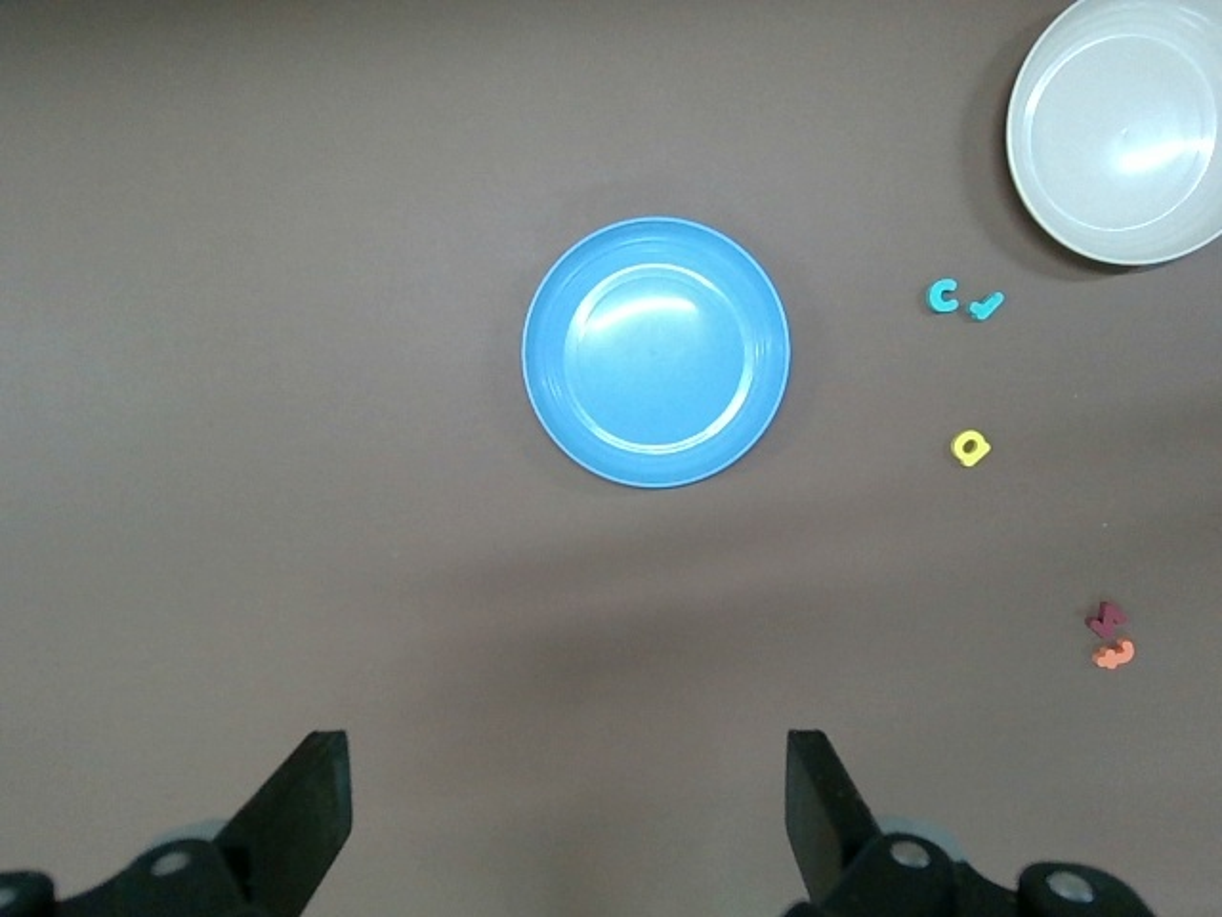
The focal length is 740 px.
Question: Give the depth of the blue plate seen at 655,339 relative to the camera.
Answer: 0.563 m

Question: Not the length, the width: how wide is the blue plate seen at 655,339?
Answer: 0.197 m

